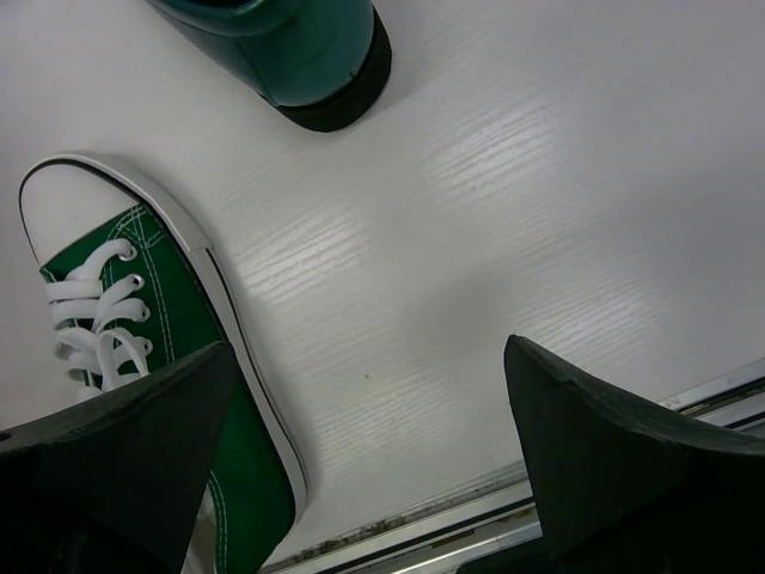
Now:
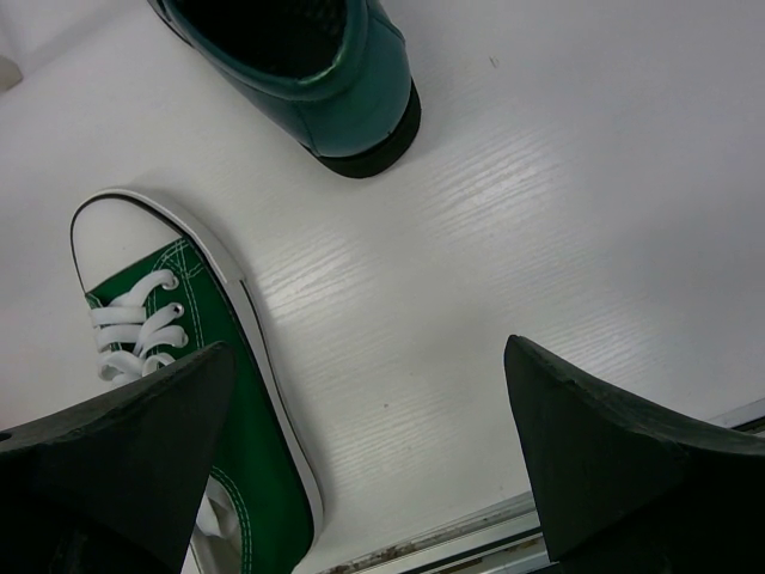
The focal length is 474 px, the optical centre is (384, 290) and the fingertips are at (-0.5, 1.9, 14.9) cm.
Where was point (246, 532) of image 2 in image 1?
[221, 512]
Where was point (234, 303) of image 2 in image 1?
[200, 272]
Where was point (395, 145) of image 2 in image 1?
[362, 91]
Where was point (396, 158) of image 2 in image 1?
[366, 107]
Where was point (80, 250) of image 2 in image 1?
[31, 221]
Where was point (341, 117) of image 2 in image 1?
[291, 55]
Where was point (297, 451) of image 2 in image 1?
[274, 426]
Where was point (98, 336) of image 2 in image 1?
[53, 313]
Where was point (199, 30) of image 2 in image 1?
out of view
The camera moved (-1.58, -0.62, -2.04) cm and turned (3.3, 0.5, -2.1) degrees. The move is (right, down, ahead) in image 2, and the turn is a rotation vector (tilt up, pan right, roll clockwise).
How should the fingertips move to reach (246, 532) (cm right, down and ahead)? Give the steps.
Match in image 1: (221, 512)
Lens distortion: small
Without the rotation = (221, 512) rotated by (-3.3, -0.5, 2.1) degrees = (203, 541)
Disparity in x = 203 - 246 = -43 px
Pixels from centre = 203 - 384 = -181 px
Depth = (focal length * move right - pixels from centre * move ahead) / disparity = (474 * (-1.58) - (-181) * (-2.04)) / (-43) = (-748.92 - 369.24) / (-43) = -1118.16 / (-43) = 26.0 cm
Right of the camera ~ -7.7 cm
Down from the camera ~ 13.4 cm
Offset = (right, down, depth) - fingertips = (-7.7, 13.4, 26.0) - (-0.5, 1.9, 14.9) = (-7.2, 11.5, 11.1) cm
Between the fingers? no
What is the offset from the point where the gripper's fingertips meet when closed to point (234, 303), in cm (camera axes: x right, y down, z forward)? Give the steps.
Match in image 1: (200, 272)
Lens distortion: small
Without the rotation = (200, 272) rotated by (-3.3, -0.5, 2.1) degrees = (196, 292)
Disparity in x = 196 - 234 = -38 px
Pixels from centre = 196 - 384 = -188 px
Depth = (focal length * move right - pixels from centre * move ahead) / disparity = (474 * (-1.58) - (-188) * (-2.04)) / (-38) = (-748.92 - 383.52) / (-38) = -1132.44 / (-38) = 29.8 cm
Right of the camera = (x - centre x) * depth / focal length = (234 - 384) * 29.8 / 474 = -9.4 cm
Down from the camera = (y - centre y) * depth / focal length = (303 - 290) * 29.8 / 474 = 0.8 cm
Offset = (right, down, depth) - fingertips = (-9.4, 0.8, 29.8) - (-0.5, 1.9, 14.9) = (-8.9, -1.1, 14.9) cm
Between the fingers? no
